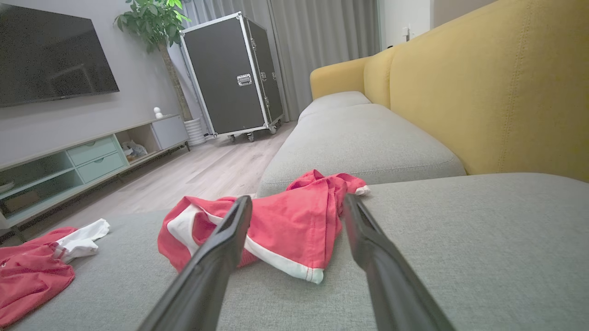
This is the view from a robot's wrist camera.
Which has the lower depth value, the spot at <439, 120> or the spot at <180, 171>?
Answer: The spot at <439, 120>, I think.
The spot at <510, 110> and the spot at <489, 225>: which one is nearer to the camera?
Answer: It looks like the spot at <489, 225> is nearer.
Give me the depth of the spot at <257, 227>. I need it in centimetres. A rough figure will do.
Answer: Roughly 26 centimetres.
